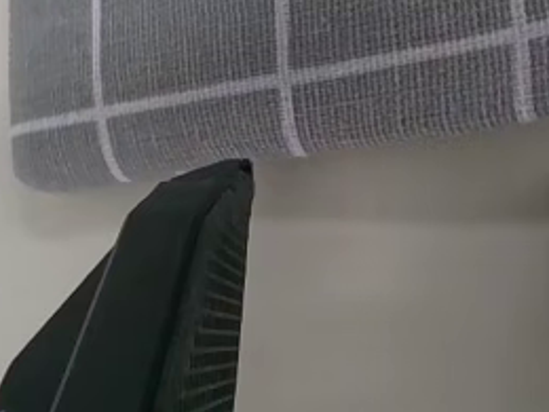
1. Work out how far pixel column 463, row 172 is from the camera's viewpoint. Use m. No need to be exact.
About 0.11 meters.
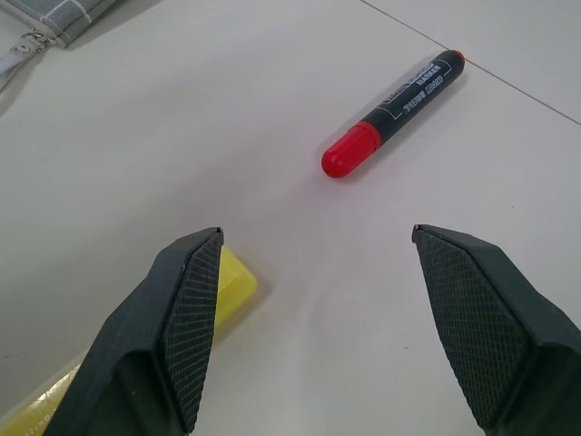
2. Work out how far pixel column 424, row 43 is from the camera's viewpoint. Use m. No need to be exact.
About 0.26 meters.
